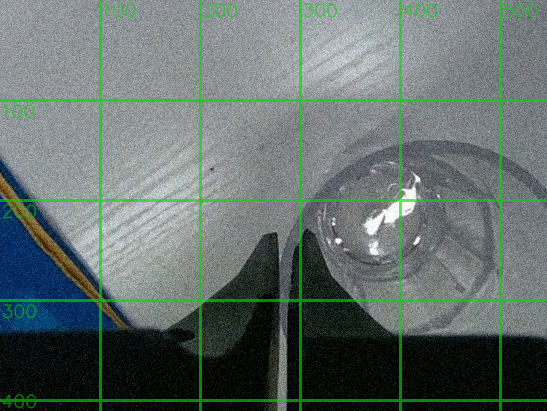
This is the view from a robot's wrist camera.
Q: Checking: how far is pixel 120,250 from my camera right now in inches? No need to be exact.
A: 9 inches.
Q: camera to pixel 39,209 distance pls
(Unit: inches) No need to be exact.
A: 9 inches.
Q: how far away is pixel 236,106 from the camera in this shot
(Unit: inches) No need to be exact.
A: 8 inches.
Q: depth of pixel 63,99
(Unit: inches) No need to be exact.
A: 9 inches.
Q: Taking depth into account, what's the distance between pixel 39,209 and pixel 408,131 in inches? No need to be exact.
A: 7 inches.
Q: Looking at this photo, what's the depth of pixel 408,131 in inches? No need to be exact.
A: 8 inches.
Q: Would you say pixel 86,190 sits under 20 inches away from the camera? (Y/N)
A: Y.
